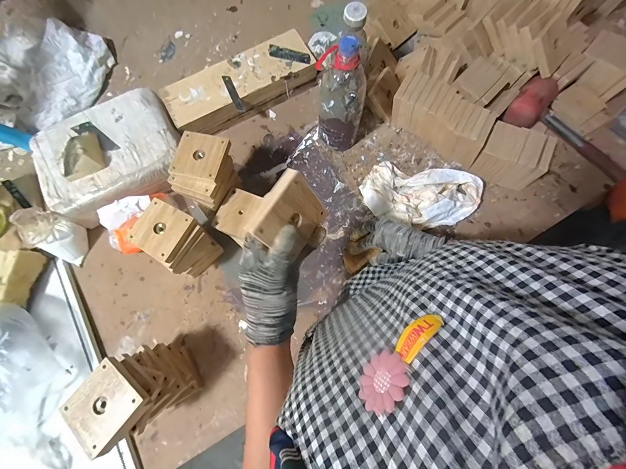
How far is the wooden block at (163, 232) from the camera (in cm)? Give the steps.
Opposite edges: (178, 208), (147, 254)
Actual size ≈ 8.9 cm
Size in the image = sqrt((178 - 147)^2 + (254 - 208)^2) = 55 px
Focal length ≈ 280 px
Distance from the camera = focal length * actual size / size in the image = 280 * 8.9 / 55 = 45.3 cm
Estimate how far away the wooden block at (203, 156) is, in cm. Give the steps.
Opposite edges: (174, 154), (228, 154)
Actual size ≈ 9.1 cm
Size in the image = 228 - 174 = 54 px
Distance from the camera = focal length * actual size / size in the image = 280 * 9.1 / 54 = 47.2 cm
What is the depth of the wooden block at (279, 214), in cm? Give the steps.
Opposite edges: (303, 174), (259, 241)
Actual size ≈ 9.1 cm
Size in the image = sqrt((303 - 259)^2 + (241 - 174)^2) = 80 px
Distance from the camera = focal length * actual size / size in the image = 280 * 9.1 / 80 = 31.9 cm
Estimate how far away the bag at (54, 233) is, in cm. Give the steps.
Opposite edges: (9, 216), (89, 248)
Actual size ≈ 17.0 cm
Size in the image = sqrt((89 - 9)^2 + (248 - 216)^2) = 86 px
Distance from the camera = focal length * actual size / size in the image = 280 * 17.0 / 86 = 55.3 cm
